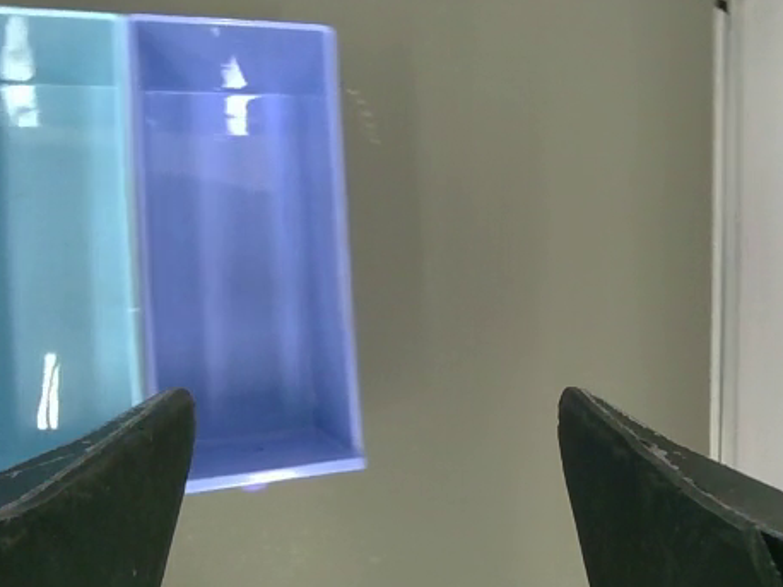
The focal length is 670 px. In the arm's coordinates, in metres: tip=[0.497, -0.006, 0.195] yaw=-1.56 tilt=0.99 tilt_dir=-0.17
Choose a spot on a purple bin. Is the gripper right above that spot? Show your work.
Purple bin: at (241, 237)
Spot straight below the gripper: (283, 385)
Error right in the image ≈ -0.021 m
Error up in the image ≈ 0.068 m
Image right, in the arm's axes = (cos(yaw), sin(yaw)) = (cos(-1.56), sin(-1.56)) = (0.011, -1.000)
Image up, in the arm's axes = (-sin(yaw), cos(yaw)) = (1.000, 0.011)
Move = error right × image right + error up × image up = -0.021 × (0.011, -1.000) + 0.068 × (1.000, 0.011) = (0.068, 0.022) m
Target = tip + move = (0.497, -0.006) + (0.068, 0.022) = (0.565, 0.016) m
Length of the move = √(0.068² + 0.022²) = 0.071 m
Lined up (within 0.02 m)? 0.071 ≥ 0.02, so no
